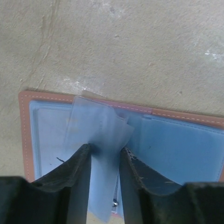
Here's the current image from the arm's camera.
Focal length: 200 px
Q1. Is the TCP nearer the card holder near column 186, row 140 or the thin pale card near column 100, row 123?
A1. The thin pale card

